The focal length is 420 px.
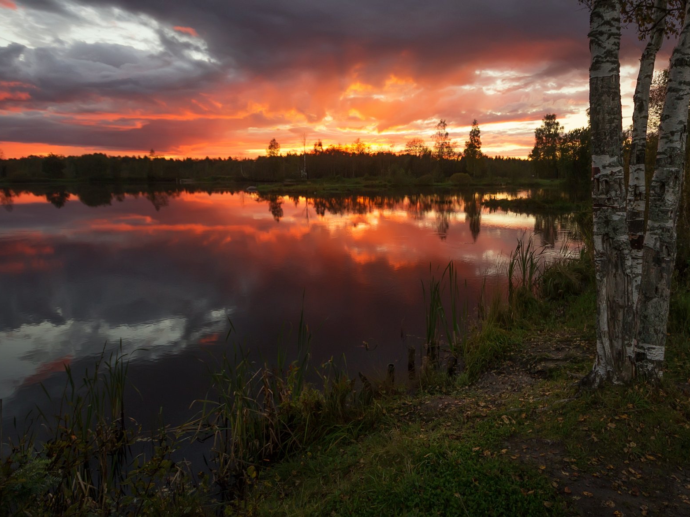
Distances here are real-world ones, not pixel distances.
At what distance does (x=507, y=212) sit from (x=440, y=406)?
2957 centimetres

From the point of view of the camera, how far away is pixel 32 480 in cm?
280

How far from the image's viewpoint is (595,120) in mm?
3942

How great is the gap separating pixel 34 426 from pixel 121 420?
1.49 m

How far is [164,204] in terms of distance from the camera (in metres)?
41.4

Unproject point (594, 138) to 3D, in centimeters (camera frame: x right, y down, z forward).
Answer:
(239, -115, 397)

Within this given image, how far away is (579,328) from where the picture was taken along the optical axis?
23.6 ft

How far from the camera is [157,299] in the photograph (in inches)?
457

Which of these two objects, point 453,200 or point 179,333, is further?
point 453,200

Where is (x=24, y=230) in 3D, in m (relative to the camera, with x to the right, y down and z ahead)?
(-18.35, -1.63, 24.16)

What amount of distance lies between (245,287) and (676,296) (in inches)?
407

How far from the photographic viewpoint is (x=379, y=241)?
66.3ft

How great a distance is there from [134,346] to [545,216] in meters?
28.1

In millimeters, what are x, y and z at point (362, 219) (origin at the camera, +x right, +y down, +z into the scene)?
(1253, -2781, 29457)

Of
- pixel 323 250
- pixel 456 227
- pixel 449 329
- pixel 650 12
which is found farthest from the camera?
pixel 456 227

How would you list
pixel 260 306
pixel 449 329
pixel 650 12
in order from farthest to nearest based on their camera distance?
1. pixel 260 306
2. pixel 449 329
3. pixel 650 12

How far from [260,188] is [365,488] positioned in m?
69.6

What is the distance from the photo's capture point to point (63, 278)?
13.9m

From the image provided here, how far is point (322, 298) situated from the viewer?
1143 centimetres

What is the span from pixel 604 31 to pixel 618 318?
8.84 feet

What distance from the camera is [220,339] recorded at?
29.0 ft

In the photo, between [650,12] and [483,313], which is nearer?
[650,12]

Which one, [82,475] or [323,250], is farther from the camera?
[323,250]
